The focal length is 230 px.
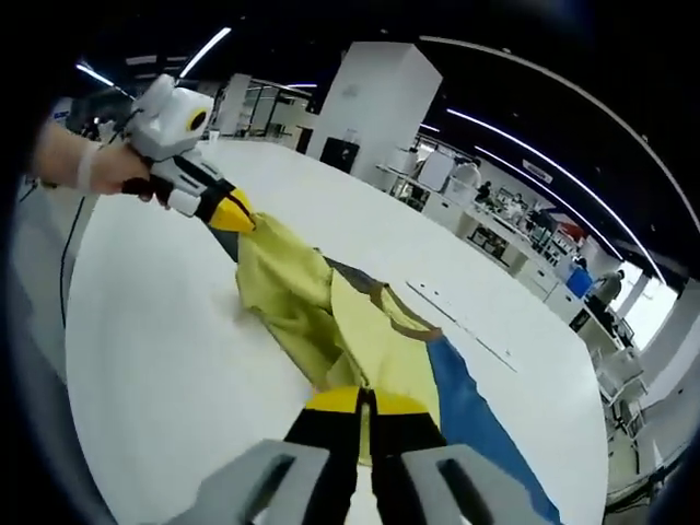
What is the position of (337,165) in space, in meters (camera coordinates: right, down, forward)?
(-0.292, -1.297, 2.391)

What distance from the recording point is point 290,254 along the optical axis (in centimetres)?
22.5

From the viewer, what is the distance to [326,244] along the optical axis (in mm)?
454

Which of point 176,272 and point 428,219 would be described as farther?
point 428,219

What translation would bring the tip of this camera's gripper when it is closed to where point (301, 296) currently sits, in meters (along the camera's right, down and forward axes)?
(-0.071, -0.038, 0.091)

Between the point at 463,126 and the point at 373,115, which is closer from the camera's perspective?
the point at 373,115

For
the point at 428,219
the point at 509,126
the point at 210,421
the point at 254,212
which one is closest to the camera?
the point at 210,421

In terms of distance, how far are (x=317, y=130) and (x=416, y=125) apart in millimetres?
1382

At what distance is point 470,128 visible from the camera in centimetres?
431.4

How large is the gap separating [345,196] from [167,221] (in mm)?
591

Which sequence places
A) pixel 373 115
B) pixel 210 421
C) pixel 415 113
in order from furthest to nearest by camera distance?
pixel 415 113
pixel 373 115
pixel 210 421

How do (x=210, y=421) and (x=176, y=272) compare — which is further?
(x=176, y=272)

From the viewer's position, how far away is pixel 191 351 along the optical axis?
17.8cm

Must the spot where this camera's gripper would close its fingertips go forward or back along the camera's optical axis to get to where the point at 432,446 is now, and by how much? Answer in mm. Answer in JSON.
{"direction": "back", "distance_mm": 71}

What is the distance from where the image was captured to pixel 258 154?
98.3cm

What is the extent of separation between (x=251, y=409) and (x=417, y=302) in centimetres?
32.1

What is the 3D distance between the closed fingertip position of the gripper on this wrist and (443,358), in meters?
0.211

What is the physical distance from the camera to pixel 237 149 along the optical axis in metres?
0.982

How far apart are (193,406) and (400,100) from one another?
3172 millimetres

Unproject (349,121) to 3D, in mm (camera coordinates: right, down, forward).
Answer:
(-166, -1925, 2338)

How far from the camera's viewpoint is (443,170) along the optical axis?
2.050 metres

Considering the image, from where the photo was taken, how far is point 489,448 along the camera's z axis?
0.196 m

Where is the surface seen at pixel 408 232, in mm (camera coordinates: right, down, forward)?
(144, -150, 713)

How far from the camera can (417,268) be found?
1.706ft

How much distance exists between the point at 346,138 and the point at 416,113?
3.643 feet

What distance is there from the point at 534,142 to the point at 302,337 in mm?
5241

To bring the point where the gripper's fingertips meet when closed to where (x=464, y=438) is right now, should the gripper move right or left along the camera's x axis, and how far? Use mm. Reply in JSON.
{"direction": "right", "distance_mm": 108}
